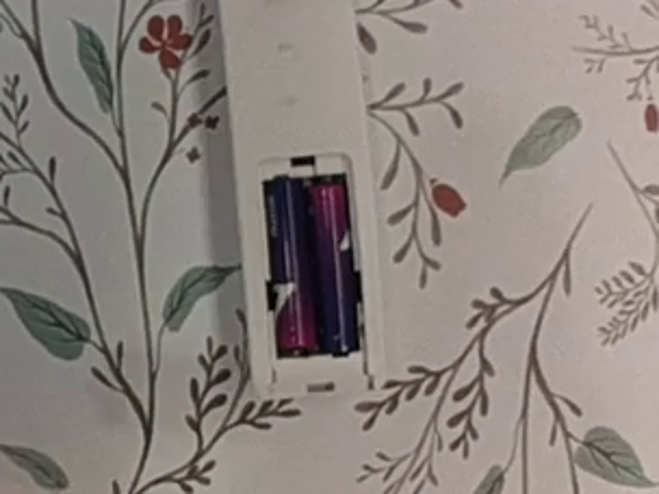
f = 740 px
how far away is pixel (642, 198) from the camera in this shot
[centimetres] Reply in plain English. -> Looks like 21.2 centimeters.
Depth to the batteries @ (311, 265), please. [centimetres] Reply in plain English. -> The depth is 18.6 centimeters.
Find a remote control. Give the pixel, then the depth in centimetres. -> (278, 70), 18.2 centimeters
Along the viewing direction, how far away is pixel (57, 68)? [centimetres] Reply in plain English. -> It's about 19.9 centimeters away.
